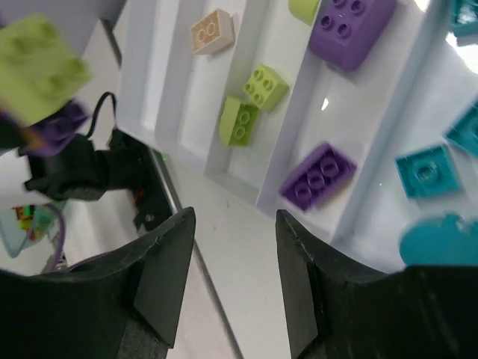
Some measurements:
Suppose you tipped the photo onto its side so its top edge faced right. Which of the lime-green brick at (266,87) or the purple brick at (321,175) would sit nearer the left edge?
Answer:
the purple brick
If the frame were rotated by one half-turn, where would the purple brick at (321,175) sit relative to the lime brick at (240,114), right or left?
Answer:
left
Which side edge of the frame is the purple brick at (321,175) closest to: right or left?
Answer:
right
